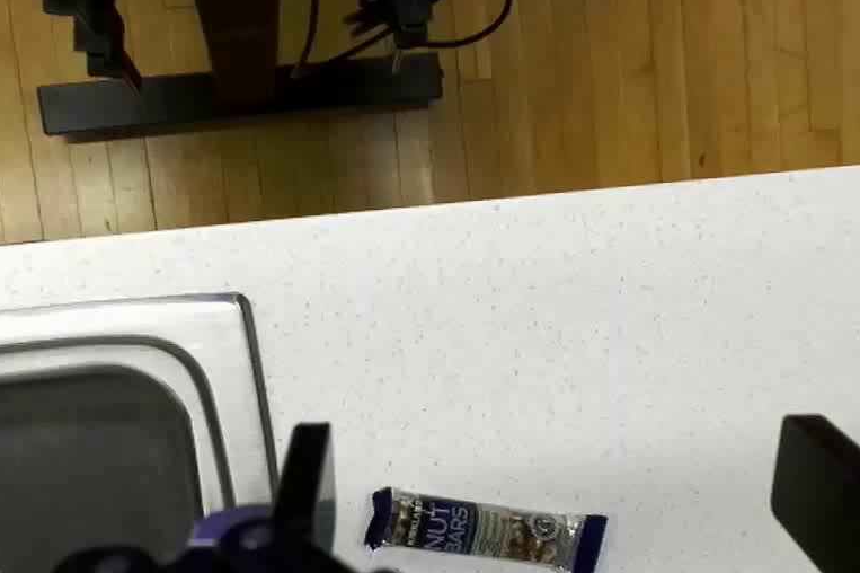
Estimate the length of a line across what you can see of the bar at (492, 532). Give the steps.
Actual size ~ 16.2 cm
Endpoints: (371, 516), (601, 548)
Apparent size = sqrt((601 - 371)**2 + (548 - 516)**2) = 232 px
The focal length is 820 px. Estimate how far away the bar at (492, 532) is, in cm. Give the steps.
Distance from the camera = focal length * actual size / apparent size = 820 * 16.2 / 232 = 57.3 cm
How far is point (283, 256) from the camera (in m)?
0.524
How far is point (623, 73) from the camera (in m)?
1.427
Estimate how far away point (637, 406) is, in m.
0.570
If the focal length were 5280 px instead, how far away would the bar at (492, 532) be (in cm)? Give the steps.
Distance from the camera = focal length * actual size / apparent size = 5280 * 16.2 / 232 = 368.7 cm
